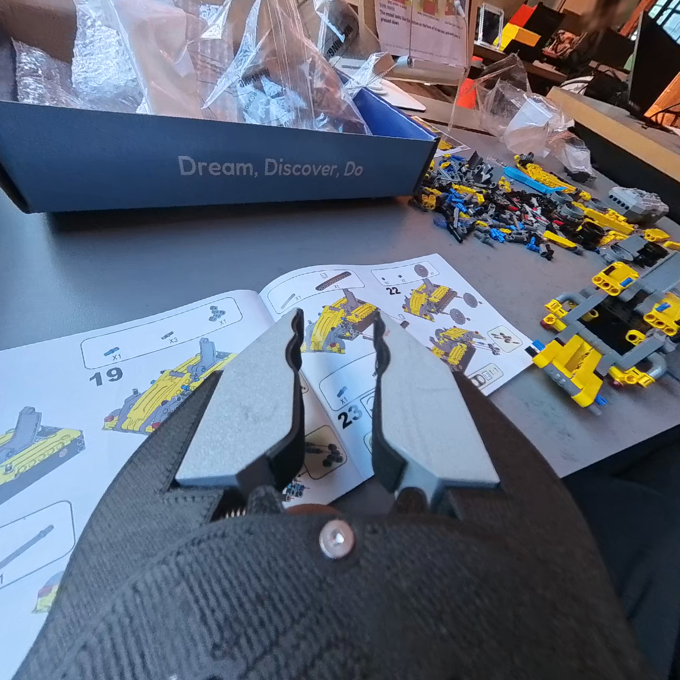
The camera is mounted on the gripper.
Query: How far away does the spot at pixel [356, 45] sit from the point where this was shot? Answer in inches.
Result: 12 inches
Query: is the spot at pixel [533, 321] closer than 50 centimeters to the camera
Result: yep
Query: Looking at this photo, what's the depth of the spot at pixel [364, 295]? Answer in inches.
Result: 8 inches
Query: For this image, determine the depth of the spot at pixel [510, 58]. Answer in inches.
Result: 18 inches
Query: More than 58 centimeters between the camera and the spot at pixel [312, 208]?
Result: nope
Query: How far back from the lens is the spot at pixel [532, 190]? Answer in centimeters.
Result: 46 centimeters
